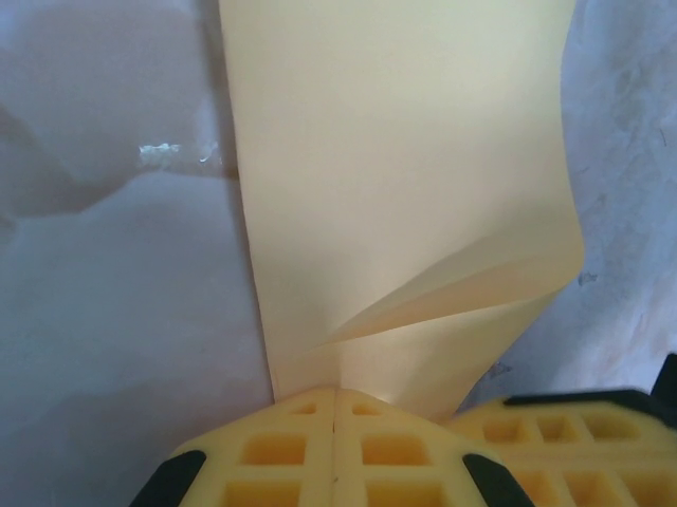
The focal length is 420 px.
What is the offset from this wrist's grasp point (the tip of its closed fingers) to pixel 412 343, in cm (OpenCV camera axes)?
(1.8, -1.4, 0.5)

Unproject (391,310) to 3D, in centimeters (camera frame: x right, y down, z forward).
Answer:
(1.3, 1.2, 9.3)

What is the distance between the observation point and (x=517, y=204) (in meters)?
0.111

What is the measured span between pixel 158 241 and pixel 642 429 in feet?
0.336

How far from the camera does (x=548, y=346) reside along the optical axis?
0.492 feet

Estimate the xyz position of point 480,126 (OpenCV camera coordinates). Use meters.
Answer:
(0.034, -0.030, 0.096)

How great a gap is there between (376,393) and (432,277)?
1.21 inches

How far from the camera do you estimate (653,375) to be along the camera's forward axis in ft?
0.763

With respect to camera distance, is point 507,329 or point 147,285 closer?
point 147,285

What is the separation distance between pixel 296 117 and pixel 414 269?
44 millimetres

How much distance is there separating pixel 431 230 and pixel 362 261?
2.0cm

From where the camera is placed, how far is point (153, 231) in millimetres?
64

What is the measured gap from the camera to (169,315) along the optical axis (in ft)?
0.227

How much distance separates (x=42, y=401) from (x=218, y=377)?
0.089 feet

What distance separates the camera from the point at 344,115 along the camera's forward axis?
7.5 centimetres

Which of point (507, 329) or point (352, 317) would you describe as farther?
point (507, 329)

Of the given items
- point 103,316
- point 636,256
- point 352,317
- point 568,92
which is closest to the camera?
point 103,316

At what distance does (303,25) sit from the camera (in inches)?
2.63

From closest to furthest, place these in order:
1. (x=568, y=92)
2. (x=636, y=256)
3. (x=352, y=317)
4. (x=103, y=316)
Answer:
(x=103, y=316) → (x=352, y=317) → (x=568, y=92) → (x=636, y=256)

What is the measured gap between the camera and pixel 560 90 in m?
0.115

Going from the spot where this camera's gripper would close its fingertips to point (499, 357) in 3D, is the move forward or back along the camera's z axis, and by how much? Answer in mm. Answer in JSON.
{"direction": "forward", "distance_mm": 38}

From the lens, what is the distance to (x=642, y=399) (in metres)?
0.095

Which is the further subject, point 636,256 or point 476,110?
point 636,256

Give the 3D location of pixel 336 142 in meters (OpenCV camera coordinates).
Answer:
(0.001, -0.021, 0.076)

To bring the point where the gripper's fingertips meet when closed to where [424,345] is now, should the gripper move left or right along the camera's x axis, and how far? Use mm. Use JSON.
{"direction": "right", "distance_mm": 22}

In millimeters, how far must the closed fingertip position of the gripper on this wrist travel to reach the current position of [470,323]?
43

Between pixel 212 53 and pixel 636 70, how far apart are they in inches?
5.67
